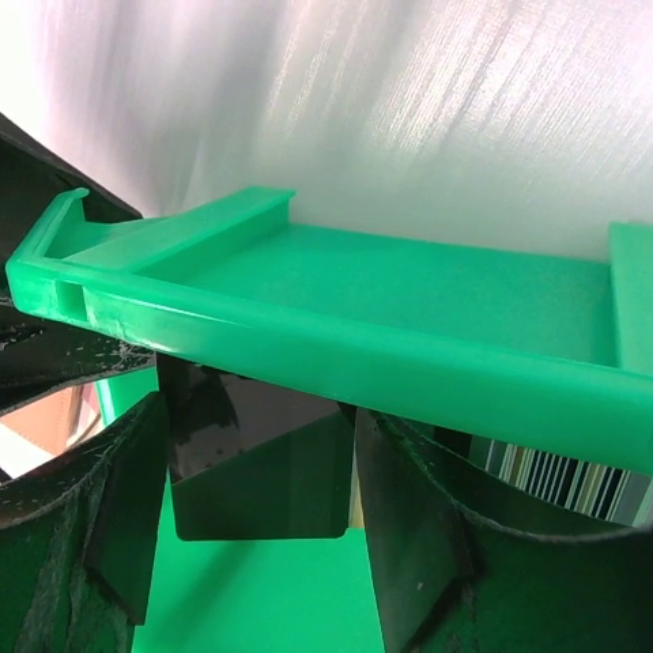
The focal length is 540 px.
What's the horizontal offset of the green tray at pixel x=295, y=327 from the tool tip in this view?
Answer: right: 6 mm
